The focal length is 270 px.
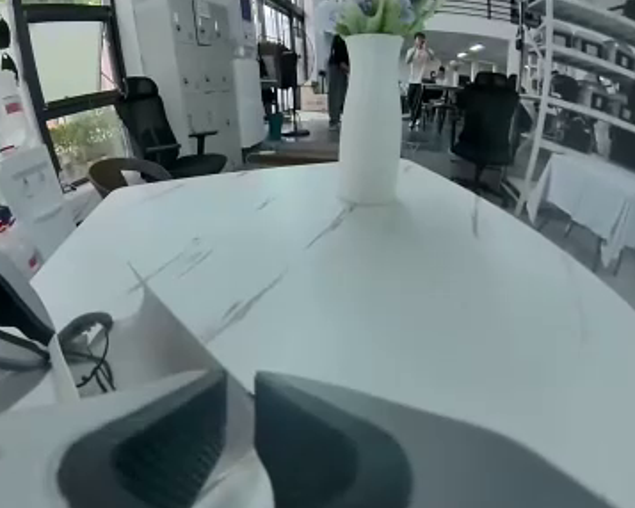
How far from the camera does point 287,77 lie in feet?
12.250

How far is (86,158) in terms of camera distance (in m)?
1.820

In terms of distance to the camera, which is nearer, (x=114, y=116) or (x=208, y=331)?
(x=208, y=331)

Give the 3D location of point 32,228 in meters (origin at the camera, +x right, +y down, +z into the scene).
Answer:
(-1.635, -0.142, 1.009)

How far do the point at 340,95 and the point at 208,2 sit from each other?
2062mm

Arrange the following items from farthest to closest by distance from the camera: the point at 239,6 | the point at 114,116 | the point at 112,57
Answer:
1. the point at 239,6
2. the point at 114,116
3. the point at 112,57

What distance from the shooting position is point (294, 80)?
3.865m

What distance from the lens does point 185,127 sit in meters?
1.999

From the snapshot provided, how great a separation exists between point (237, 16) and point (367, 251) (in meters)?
3.647

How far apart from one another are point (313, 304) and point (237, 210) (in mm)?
225

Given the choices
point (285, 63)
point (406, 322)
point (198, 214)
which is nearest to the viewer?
point (406, 322)

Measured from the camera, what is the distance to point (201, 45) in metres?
1.891

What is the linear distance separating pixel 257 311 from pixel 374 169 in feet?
0.878

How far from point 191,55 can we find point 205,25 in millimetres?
408

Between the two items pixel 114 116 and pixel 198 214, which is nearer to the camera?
pixel 198 214

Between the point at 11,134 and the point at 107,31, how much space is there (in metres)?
1.588

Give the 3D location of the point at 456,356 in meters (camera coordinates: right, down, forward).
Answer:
(0.108, 0.076, 0.198)

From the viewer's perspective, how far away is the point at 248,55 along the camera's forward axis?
3.110m

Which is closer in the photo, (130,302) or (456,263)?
(130,302)

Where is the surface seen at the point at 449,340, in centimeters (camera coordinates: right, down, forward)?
(10.7, 6.8, 21.1)

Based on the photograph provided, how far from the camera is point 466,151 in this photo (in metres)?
2.323

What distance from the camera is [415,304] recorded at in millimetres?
243

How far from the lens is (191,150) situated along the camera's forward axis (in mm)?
2115
